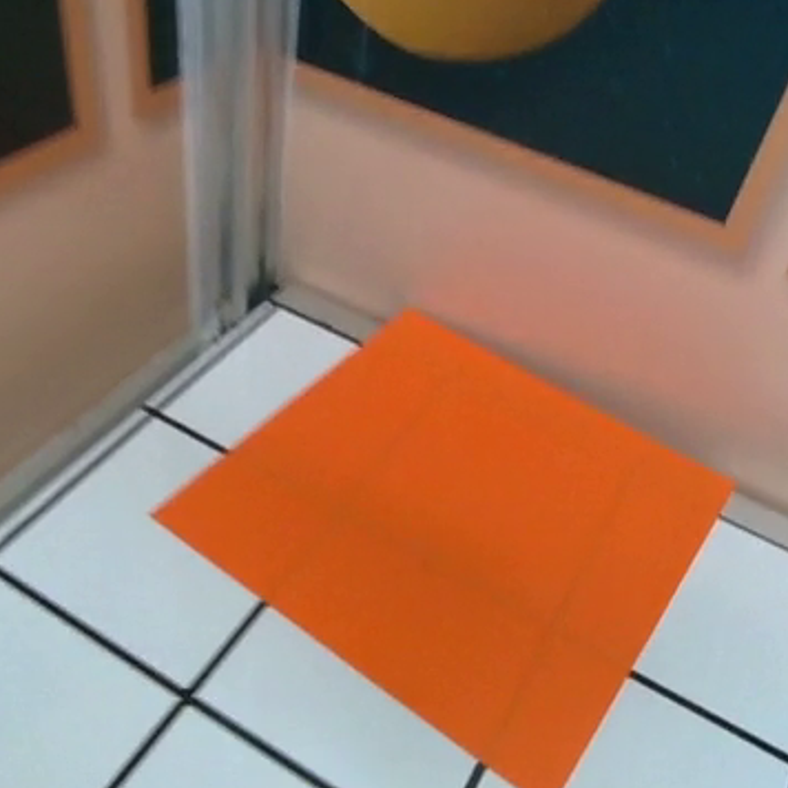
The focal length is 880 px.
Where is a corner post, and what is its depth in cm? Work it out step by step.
Pixel: (226, 109)
Opposite edges: (182, 106), (284, 102)
Apparent size = √((284 − 182)² + (106 − 102)²) = 102 px
Physical size ≈ 4.9 cm
Depth = focal length × physical size / apparent size = 880 × 4.9 / 102 = 42.3 cm
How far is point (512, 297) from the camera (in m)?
0.423
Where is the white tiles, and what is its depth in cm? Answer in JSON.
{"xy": [100, 581], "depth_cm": 33.8}
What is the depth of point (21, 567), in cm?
33.9
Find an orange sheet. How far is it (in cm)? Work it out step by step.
Pixel: (454, 541)
Opposite edges: (297, 399), (643, 650)
Apparent size = √((643 − 297)² + (650 − 399)²) = 427 px
Physical size ≈ 18.9 cm
Depth = focal length × physical size / apparent size = 880 × 18.9 / 427 = 39.0 cm
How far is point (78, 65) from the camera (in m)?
0.350
